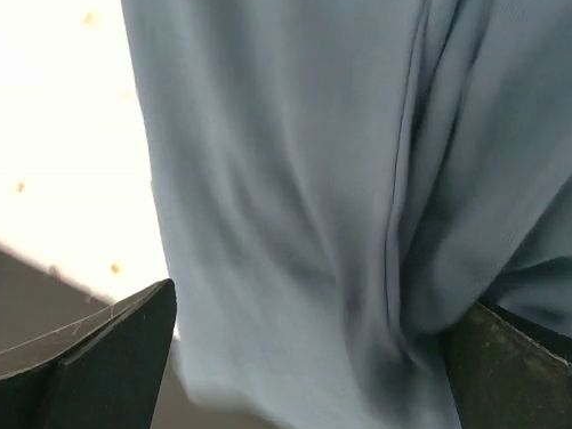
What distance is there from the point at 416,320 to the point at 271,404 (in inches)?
3.35

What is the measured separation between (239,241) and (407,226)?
6.0 centimetres

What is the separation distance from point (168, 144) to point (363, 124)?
0.241ft

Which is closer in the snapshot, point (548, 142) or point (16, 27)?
point (548, 142)

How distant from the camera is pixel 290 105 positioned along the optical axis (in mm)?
130

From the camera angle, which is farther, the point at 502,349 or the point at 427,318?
the point at 427,318

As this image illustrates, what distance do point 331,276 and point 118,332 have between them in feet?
0.213

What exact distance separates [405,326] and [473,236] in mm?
35

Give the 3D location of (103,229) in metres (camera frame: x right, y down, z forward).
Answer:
(-0.092, 0.008, 0.230)

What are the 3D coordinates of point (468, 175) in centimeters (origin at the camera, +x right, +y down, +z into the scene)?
(4.8, -1.0, 11.6)

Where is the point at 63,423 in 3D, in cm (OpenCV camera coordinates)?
(-4.1, 3.8, 8.1)

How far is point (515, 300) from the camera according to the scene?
123 mm

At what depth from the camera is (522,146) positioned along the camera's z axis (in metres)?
0.108

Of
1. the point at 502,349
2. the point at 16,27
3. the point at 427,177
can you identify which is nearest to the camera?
the point at 502,349

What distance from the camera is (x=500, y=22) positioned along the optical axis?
3.94 inches

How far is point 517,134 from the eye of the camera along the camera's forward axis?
0.108m

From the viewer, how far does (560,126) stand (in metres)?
0.103

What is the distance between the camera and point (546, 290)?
11.9 cm

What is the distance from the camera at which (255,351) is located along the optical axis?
17.5 centimetres

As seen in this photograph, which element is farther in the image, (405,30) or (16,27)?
(16,27)

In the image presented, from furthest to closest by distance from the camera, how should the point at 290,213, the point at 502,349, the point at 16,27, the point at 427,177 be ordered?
the point at 16,27 → the point at 290,213 → the point at 427,177 → the point at 502,349

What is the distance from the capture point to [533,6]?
96 mm

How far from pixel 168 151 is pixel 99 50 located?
0.183 ft
